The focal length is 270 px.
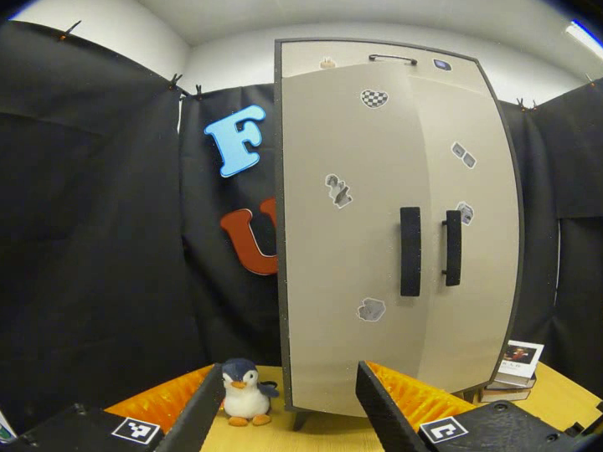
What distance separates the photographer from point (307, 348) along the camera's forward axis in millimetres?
460

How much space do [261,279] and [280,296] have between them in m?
0.59

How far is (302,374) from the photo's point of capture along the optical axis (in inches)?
18.24

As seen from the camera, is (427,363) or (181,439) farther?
(427,363)

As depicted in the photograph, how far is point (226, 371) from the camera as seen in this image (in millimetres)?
560

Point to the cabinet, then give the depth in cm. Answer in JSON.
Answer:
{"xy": [392, 229], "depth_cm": 42.0}

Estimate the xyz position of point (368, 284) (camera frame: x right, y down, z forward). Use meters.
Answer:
(0.110, 0.108, 0.430)

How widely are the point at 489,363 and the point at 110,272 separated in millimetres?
1065

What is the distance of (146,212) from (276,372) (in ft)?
2.72

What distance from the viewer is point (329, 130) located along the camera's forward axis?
0.45 meters

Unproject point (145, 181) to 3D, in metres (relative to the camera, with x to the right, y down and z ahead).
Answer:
(-0.545, -0.192, 0.830)

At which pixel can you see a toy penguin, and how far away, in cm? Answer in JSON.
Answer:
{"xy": [245, 392], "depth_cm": 56.3}

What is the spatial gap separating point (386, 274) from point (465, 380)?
1.217 ft

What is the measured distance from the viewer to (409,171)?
416mm

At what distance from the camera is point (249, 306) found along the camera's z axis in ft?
3.44

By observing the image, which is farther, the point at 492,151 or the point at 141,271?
the point at 141,271

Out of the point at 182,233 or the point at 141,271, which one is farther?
the point at 182,233

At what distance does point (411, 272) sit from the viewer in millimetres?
395

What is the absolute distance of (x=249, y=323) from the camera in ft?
3.44
